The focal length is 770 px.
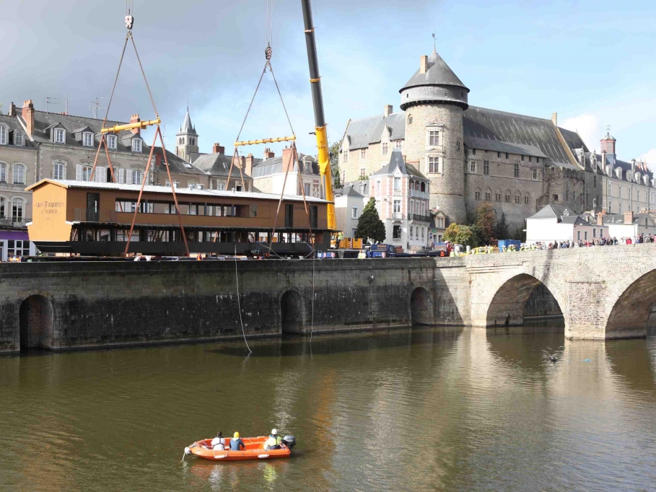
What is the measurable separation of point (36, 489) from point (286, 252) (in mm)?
26978

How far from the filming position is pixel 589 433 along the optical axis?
79.8 ft

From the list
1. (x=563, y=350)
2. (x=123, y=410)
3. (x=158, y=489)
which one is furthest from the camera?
(x=563, y=350)

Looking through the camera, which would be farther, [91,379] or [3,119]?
[3,119]

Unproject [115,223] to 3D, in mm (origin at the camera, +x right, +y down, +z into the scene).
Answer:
(-10352, -1074, 37397)

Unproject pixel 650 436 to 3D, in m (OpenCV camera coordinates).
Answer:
(10.02, 5.91, 24.09)

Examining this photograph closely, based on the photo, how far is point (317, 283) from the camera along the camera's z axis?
45.6 m

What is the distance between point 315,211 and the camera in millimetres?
46057

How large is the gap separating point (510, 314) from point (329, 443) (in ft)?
102

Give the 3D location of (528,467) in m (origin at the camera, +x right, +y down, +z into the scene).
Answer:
(5.45, 6.03, 21.03)

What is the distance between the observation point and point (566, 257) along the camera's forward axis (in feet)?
142

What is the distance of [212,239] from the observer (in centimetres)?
4203

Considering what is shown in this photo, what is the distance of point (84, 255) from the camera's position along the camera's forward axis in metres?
37.4

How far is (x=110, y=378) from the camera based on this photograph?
1210 inches

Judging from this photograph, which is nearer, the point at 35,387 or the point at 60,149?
the point at 35,387

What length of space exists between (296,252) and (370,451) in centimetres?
2387

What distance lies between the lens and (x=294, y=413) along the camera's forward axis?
85.8 ft

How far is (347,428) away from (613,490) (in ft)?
27.5

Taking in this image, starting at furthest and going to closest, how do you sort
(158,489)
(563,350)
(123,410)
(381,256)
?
(381,256), (563,350), (123,410), (158,489)

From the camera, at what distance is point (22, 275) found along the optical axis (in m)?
34.7

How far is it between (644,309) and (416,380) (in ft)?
59.9

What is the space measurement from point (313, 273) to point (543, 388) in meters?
17.6

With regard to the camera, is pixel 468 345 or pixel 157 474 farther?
pixel 468 345
